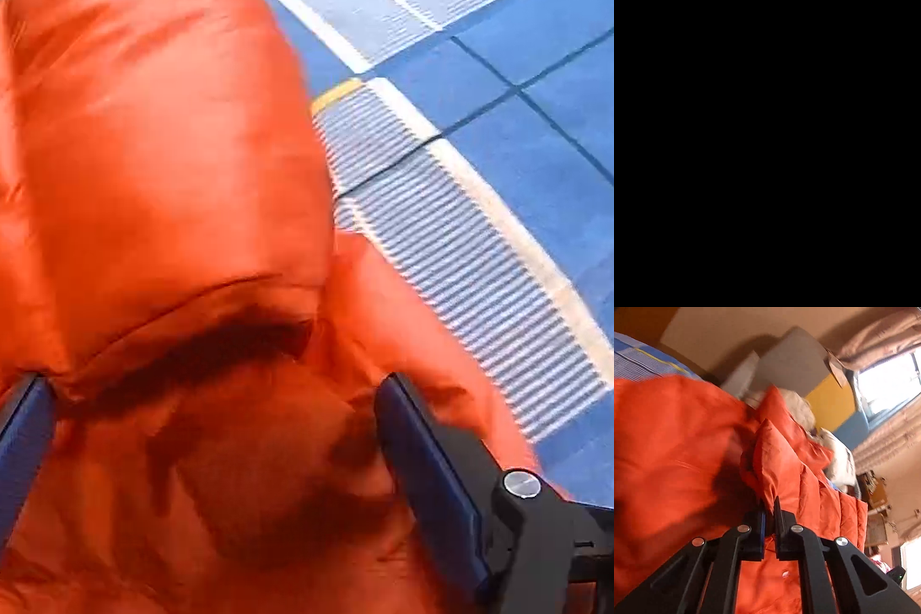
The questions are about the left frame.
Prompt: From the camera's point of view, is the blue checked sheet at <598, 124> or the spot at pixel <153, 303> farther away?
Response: blue checked sheet at <598, 124>

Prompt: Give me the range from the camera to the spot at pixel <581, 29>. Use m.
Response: 0.178

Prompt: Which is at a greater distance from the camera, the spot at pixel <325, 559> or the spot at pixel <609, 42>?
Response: spot at pixel <609, 42>

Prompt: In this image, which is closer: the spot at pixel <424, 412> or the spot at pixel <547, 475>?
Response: spot at pixel <424, 412>

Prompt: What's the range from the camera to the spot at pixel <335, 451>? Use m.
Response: 0.117

